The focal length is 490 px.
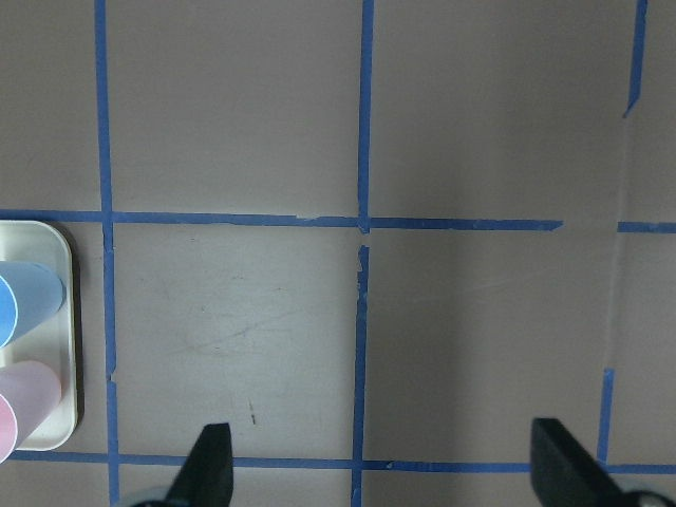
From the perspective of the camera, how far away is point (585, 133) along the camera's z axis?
0.45m

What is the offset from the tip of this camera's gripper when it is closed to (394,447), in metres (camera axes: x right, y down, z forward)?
(0.040, 0.131, 0.321)

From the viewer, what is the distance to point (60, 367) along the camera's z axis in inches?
18.58

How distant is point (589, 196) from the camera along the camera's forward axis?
45.4cm

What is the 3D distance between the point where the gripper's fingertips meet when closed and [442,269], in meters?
0.32

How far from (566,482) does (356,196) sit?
35.4 cm

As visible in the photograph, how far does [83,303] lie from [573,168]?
1.565 feet

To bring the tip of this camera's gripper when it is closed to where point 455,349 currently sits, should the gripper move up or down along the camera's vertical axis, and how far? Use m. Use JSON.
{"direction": "down", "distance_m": 0.032}

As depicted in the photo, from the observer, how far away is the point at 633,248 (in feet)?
1.51

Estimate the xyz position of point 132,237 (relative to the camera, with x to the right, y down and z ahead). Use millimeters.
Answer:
(-196, -17, 461)

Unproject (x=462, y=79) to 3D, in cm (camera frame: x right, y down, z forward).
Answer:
(11.0, -15.9, 44.4)

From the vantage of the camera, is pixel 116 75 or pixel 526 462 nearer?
pixel 116 75

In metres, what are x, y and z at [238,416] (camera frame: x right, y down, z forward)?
(-0.100, 0.158, 0.479)

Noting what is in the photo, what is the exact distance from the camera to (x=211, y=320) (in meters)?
0.47

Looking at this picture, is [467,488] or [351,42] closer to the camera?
[351,42]

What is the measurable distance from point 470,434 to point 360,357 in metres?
0.13

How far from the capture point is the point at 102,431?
1.579 ft

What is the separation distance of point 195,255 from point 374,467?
0.888 ft

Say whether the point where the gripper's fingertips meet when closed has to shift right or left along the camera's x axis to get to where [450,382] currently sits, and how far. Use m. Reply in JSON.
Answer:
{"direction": "right", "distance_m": 0.094}

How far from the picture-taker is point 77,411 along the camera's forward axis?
18.63 inches

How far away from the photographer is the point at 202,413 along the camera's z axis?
479 millimetres

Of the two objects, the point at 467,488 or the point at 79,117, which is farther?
the point at 467,488

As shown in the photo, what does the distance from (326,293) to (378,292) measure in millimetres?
49

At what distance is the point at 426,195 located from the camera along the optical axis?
45.5 centimetres

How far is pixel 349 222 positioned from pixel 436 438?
22.9 cm
